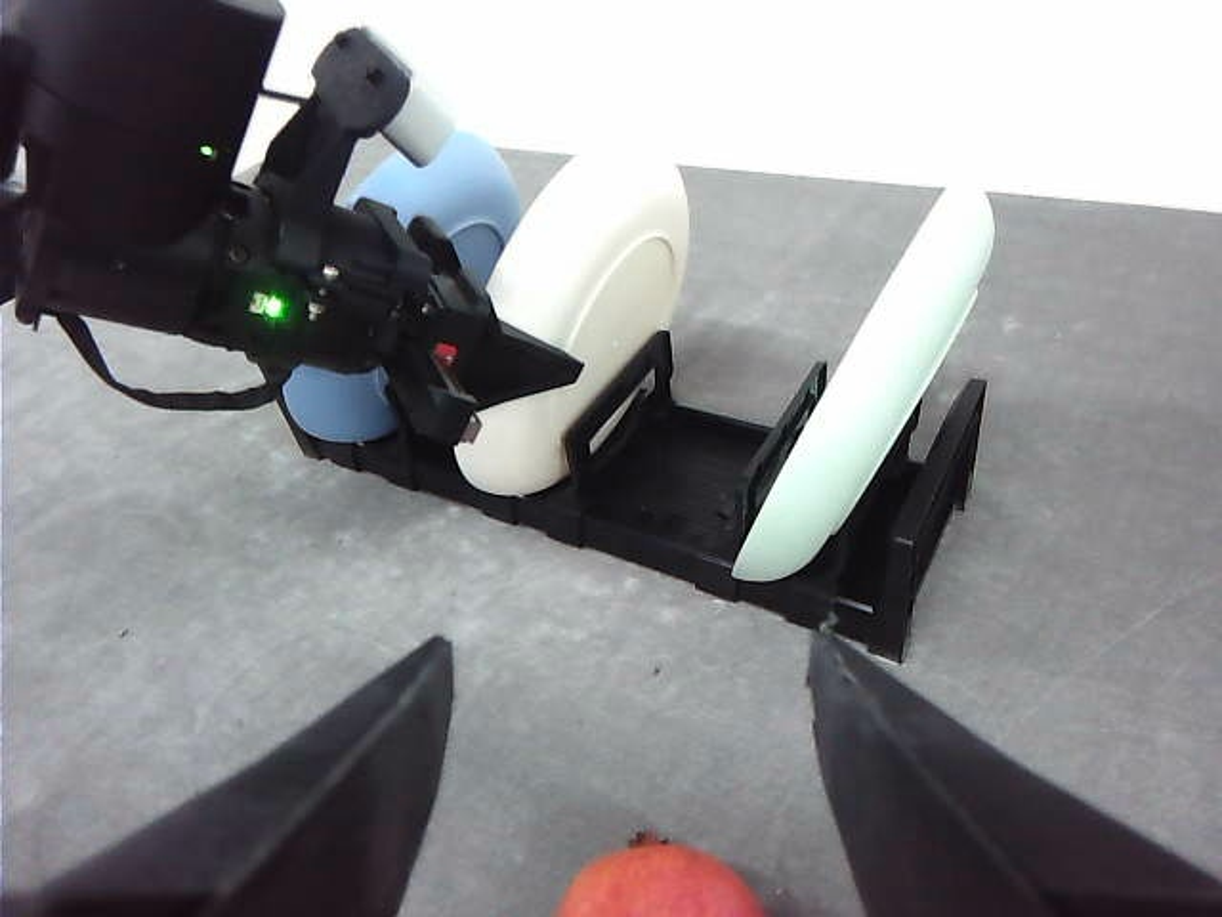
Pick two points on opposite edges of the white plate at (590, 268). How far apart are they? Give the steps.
Real size ≈ 16.2 cm
Edge pixels: (549, 485), (607, 156)
Apparent size = √((607 - 549)² + (485 - 156)²) = 334 px
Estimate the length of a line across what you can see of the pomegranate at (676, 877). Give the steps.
Real size ≈ 5.4 cm
Edge pixels: (575, 877), (741, 877)
Apparent size = 741 - 575 = 166 px
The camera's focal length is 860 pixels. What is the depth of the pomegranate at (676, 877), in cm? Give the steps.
Distance from the camera = focal length × real size / apparent size = 860 × 5.4 / 166 = 28.0 cm
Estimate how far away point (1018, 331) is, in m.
0.558
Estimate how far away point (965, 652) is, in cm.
39.1
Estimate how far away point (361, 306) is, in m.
0.332
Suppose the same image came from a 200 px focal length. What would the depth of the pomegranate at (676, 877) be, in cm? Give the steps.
Distance from the camera = focal length × real size / apparent size = 200 × 5.4 / 166 = 6.5 cm
